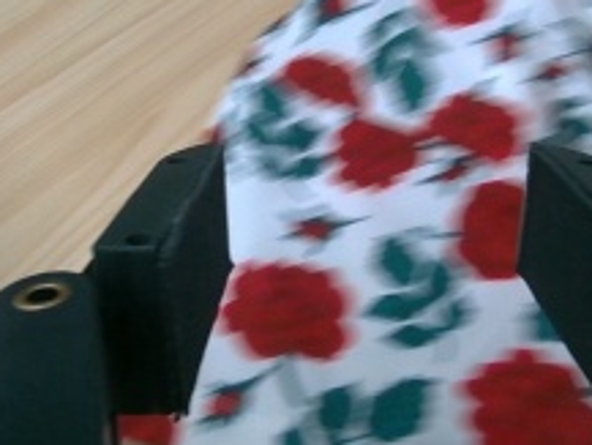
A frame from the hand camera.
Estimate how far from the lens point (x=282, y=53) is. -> Its depth is about 233 mm.
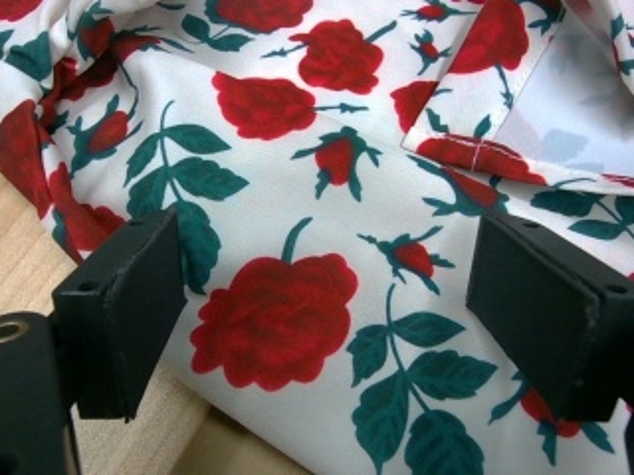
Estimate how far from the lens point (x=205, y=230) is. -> Its depth is about 92 mm.
